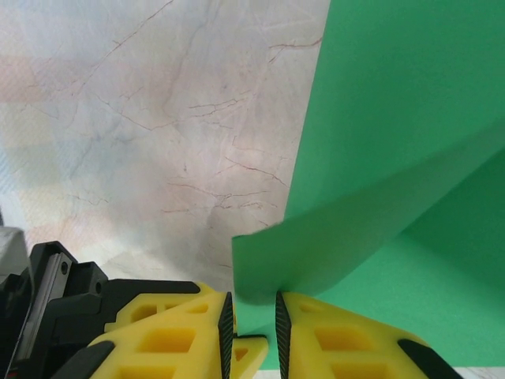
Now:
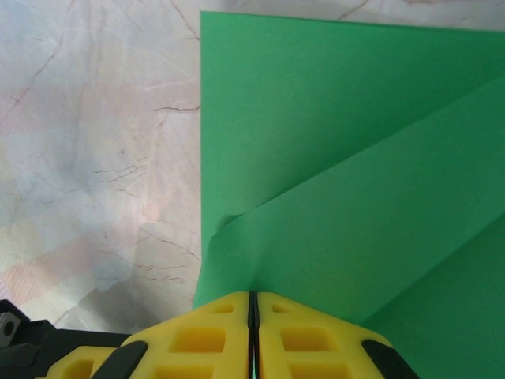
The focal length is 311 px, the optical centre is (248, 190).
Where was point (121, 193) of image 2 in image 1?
[213, 125]
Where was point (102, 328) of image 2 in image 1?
[156, 263]
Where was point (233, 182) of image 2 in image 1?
[336, 108]
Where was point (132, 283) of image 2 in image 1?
[203, 212]
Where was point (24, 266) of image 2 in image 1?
[82, 206]
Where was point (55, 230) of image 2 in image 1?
[128, 167]
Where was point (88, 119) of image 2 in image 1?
[195, 58]
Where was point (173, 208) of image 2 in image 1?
[267, 136]
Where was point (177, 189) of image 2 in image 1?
[276, 118]
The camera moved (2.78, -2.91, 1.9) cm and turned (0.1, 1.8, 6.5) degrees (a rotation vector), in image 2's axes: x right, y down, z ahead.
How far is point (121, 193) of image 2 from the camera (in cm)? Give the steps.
Same point in image 1: (213, 125)
Lens distortion: small
Corrected for the turn = (213, 125) rotated by (-0.1, -1.8, -6.5) degrees = (196, 130)
Parallax in x = 196 − 121 = 75 px
Pixels from centre = 196 − 248 = -52 px
Depth = (focal length × move right − pixels from centre × move ahead) / parallax = (311 × 2.78 − (-52) × 1.9) / 75 = (864.58 − (-98.8)) / 75 = 963.38 / 75 = 12.8 cm
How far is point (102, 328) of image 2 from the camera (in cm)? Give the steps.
Same point in image 1: (156, 263)
Lens distortion: small
Corrected for the turn = (156, 263) rotated by (-0.1, -1.8, -6.5) degrees = (154, 275)
Parallax in y = 275 − 328 = -53 px
Pixels from centre = 275 − 190 = 85 px
Depth = (focal length × move down − pixels from centre × move ahead) / parallax = (311 × (-2.91) − 85 × 1.9) / (-53) = (-905.01 − 161.5) / (-53) = -1066.51 / (-53) = 20.1 cm
